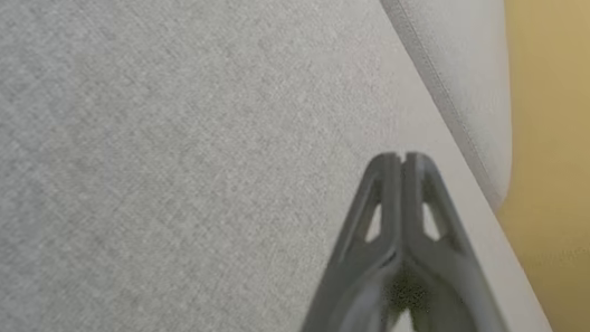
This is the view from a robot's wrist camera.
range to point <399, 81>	15.8 in.
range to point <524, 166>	35.7 in.
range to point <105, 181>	7.0 in.
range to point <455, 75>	26.9 in.
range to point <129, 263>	7.1 in.
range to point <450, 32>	26.9 in.
